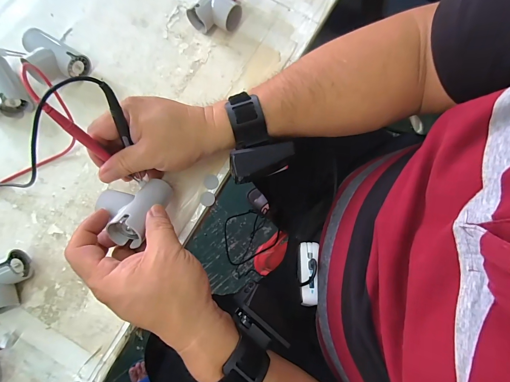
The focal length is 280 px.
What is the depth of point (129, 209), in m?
0.269
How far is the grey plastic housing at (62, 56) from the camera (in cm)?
35.1
